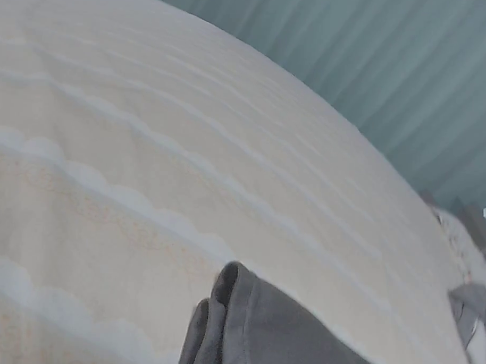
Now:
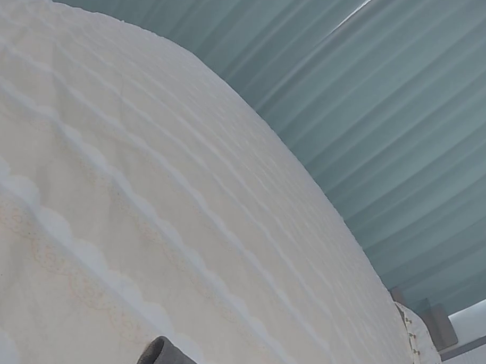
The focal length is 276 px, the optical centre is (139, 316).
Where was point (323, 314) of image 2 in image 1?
[366, 223]
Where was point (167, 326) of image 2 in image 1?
[228, 253]
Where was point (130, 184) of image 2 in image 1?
[146, 125]
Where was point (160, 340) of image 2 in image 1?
[232, 265]
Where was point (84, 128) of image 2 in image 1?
[82, 83]
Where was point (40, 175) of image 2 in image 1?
[55, 134]
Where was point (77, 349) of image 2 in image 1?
[149, 293]
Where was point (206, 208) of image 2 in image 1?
[227, 134]
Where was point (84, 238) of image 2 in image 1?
[120, 184]
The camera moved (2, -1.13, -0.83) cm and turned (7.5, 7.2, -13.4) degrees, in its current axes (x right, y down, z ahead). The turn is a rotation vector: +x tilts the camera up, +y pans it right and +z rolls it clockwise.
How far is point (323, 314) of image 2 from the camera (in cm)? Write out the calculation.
Same point in image 1: (366, 223)
Lens distortion: too large to triangulate
Depth by eye ≈ 34.9 cm
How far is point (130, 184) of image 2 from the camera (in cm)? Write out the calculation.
Same point in image 1: (146, 125)
Lens distortion: too large to triangulate
Depth by eye ≈ 21.4 cm
